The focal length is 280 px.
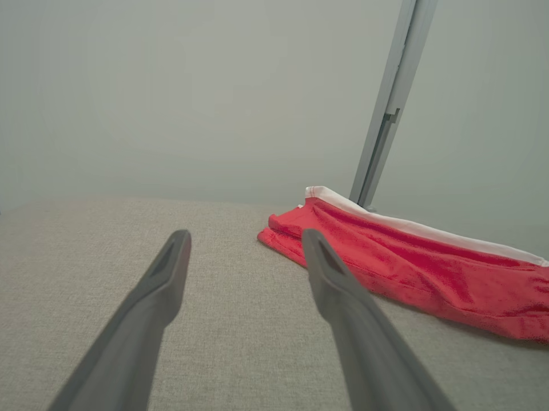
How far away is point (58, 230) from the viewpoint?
319 millimetres

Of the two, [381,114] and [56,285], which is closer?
[56,285]

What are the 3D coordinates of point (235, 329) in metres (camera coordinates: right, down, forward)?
(-0.031, 0.100, 0.219)

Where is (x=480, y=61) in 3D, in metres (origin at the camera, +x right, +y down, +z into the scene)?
(0.470, -0.330, 0.676)

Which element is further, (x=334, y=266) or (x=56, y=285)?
(x=56, y=285)

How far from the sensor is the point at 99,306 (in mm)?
222

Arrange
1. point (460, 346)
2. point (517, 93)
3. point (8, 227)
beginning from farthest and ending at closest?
point (517, 93), point (8, 227), point (460, 346)

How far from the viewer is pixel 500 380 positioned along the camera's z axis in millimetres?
212

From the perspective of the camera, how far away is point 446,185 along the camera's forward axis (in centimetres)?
79.3

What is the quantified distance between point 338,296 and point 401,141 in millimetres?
749

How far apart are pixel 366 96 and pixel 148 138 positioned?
514 mm

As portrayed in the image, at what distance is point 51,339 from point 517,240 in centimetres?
59.6

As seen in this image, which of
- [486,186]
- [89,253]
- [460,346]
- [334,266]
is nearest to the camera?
[334,266]

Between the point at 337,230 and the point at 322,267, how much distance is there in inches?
10.19

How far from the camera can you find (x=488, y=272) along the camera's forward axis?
25.4 cm

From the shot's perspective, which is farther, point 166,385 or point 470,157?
point 470,157

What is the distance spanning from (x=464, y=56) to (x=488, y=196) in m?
0.386

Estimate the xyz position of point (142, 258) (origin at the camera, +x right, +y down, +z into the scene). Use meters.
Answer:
(-0.139, 0.056, 0.284)

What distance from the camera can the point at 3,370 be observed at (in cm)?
16.6

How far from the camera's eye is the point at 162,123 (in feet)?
2.052

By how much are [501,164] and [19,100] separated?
1179 millimetres

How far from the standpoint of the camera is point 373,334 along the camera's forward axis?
6.5 cm

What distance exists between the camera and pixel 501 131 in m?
0.745
